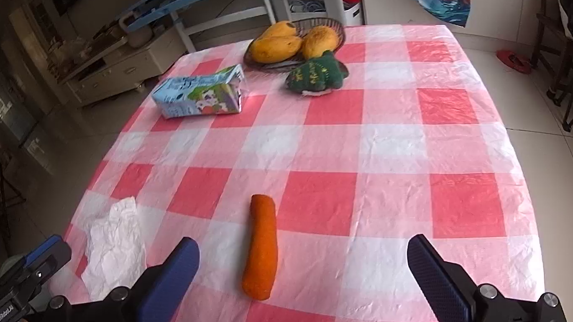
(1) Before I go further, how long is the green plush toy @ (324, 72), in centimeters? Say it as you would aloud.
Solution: six centimetres
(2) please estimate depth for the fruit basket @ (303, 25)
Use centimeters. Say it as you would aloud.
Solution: thirty-five centimetres
